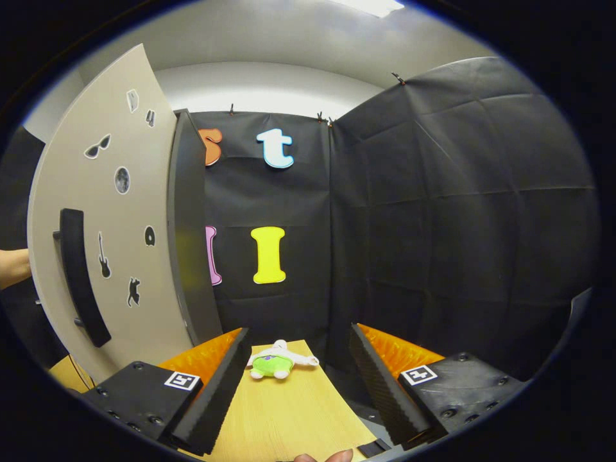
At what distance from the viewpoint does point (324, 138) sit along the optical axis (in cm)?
101.8

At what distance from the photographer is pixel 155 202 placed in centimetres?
29.5

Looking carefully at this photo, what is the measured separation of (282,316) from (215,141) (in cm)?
99.4

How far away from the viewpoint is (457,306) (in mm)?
440

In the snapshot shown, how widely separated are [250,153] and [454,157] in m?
0.820

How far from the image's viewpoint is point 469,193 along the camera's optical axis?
16.87 inches

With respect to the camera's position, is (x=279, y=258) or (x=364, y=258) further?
(x=279, y=258)

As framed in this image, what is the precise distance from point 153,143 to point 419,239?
2.442ft

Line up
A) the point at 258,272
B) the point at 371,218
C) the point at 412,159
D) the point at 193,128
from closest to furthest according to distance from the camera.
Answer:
the point at 193,128
the point at 412,159
the point at 371,218
the point at 258,272

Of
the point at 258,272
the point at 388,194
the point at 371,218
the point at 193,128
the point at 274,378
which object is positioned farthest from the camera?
the point at 258,272

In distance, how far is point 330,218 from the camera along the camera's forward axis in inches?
39.94

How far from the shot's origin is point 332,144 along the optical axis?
1.012 metres

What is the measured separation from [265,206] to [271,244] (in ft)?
0.649

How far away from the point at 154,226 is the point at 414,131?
31.33 inches

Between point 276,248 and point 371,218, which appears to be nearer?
point 371,218

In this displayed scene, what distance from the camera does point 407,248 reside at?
63.3cm

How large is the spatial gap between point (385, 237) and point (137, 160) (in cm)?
76.1

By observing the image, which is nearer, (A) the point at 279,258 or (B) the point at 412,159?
(B) the point at 412,159

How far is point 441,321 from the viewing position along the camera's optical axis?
480 millimetres

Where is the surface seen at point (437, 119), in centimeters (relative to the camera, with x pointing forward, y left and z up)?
(47.0, -42.5, 40.7)

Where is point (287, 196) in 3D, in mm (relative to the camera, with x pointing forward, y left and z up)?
(932, 92, 180)

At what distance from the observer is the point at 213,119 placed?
2.572ft

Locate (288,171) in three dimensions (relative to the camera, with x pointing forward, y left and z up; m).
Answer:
(0.932, 0.090, 0.320)
